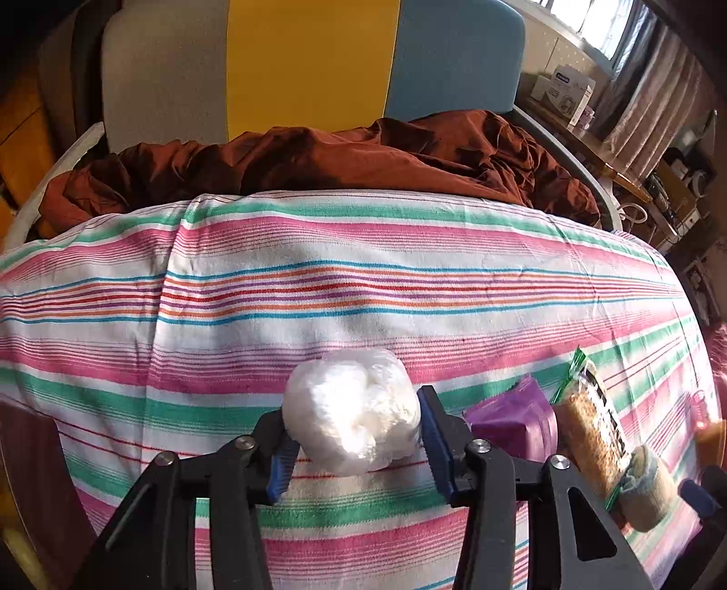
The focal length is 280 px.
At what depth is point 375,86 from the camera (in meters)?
0.480

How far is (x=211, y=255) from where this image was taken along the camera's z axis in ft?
0.506

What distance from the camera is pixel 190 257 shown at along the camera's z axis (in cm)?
15.0

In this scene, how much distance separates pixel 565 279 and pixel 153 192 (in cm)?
39.6

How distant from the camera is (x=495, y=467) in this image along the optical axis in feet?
0.208

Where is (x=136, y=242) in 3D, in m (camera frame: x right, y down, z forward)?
(-0.163, -0.054, 0.147)

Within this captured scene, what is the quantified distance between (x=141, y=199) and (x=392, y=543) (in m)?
0.353

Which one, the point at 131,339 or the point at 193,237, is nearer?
the point at 131,339

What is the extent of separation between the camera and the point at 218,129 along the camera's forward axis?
494mm

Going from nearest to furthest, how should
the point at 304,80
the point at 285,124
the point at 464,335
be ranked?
the point at 464,335 < the point at 304,80 < the point at 285,124

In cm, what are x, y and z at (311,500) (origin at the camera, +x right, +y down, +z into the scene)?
(-2.2, 8.0, 10.2)

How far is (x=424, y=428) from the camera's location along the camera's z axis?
0.321 ft

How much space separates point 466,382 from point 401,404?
0.062 m

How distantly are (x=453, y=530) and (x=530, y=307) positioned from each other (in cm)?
15.4

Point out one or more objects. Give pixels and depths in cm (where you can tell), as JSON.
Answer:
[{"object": "purple packet", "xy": [514, 422], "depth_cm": 10.2}, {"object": "clear snack packet", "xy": [591, 436]}, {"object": "rolled cream sock", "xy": [645, 495]}, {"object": "striped cloth", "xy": [318, 291], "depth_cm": 15.0}]

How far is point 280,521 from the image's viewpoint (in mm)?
95

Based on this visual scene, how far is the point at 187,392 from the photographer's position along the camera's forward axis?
0.388ft

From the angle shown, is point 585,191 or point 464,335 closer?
point 464,335
